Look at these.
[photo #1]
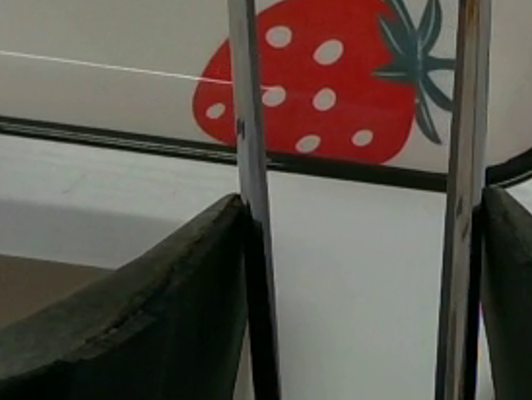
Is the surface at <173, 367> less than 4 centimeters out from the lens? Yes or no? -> no
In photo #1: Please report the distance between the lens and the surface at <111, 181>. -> Somewhere near 27.9 centimeters.
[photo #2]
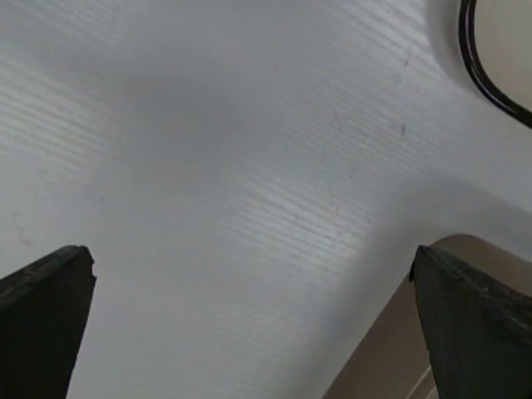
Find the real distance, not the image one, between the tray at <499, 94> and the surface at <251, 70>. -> About 10.0 centimeters.
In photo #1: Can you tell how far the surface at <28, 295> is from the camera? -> Estimated at 27.9 centimeters.
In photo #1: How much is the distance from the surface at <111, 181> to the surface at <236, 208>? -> Estimated: 15.3 centimeters.
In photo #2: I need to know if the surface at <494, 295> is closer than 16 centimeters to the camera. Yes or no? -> yes
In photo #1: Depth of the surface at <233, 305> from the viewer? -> The depth is 13.0 centimeters.
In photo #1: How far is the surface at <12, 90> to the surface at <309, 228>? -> It's about 10.9 centimeters.
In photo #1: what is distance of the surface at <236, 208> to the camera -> Estimated at 13.4 centimeters.
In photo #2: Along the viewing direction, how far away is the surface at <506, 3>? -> I'd estimate 23.5 centimeters.
